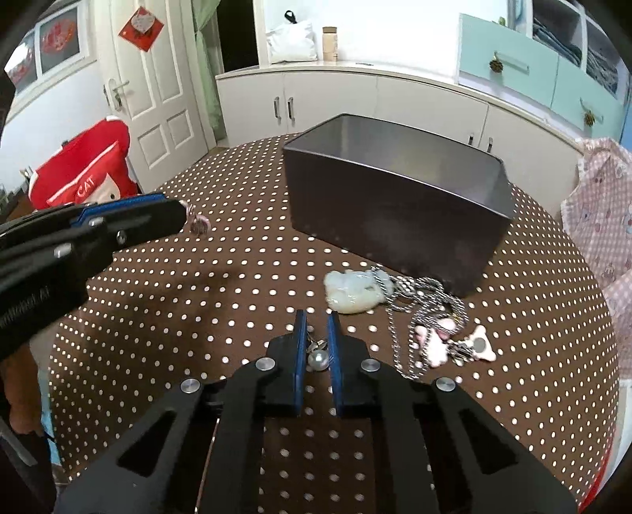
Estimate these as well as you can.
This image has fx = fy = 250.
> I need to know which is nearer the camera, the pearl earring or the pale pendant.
The pearl earring
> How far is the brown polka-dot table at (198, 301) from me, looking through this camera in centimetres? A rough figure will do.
15 cm
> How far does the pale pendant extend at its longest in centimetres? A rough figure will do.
4 cm
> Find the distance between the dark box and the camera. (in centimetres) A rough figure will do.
13 cm
